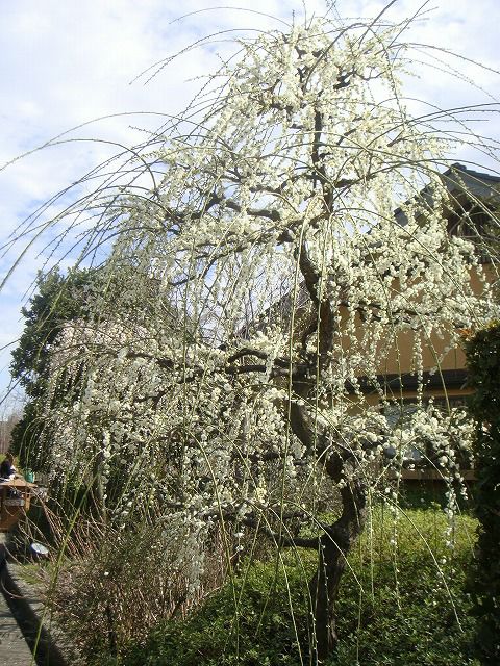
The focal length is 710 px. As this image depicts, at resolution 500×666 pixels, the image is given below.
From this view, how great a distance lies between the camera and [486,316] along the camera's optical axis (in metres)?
2.42

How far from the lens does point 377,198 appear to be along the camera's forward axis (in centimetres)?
286

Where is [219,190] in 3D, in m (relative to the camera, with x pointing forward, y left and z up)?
(2.36, 0.10, 0.47)

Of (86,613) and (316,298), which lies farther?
(86,613)

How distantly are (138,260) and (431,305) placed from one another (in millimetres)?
1294

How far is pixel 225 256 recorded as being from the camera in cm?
208

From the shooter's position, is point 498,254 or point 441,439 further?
point 441,439

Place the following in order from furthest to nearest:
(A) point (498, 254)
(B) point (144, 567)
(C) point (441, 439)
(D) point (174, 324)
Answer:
(B) point (144, 567) > (C) point (441, 439) > (D) point (174, 324) > (A) point (498, 254)

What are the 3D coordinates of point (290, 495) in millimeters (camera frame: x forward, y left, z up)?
(4797, -271, -1100)

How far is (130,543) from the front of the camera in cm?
372

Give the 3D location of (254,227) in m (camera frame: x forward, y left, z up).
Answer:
(2.43, -0.02, 0.36)

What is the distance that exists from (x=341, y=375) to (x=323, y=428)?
260 mm

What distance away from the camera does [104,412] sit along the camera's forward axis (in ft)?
9.70

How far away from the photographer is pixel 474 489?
2.31m

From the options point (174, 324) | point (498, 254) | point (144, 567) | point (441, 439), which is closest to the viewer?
point (498, 254)

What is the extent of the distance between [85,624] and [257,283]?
246 centimetres

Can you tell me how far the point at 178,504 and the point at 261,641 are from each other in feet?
3.14

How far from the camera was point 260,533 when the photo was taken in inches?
172

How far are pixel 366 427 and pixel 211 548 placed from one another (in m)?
2.31

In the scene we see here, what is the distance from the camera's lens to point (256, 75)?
2.64 metres

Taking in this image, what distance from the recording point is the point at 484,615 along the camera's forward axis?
7.98 ft

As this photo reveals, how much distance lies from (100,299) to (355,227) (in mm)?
916

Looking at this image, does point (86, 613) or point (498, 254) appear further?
point (86, 613)
